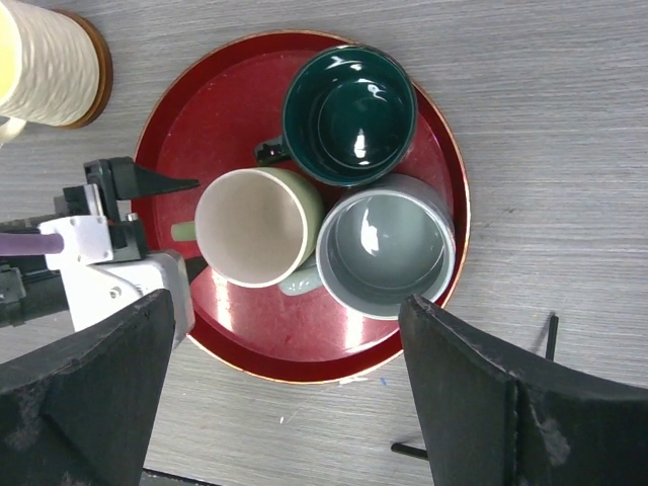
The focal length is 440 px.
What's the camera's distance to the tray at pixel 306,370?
approx. 41.0 cm
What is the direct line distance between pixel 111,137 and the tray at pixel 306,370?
approx. 29.7 cm
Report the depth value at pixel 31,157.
approx. 44.7 cm
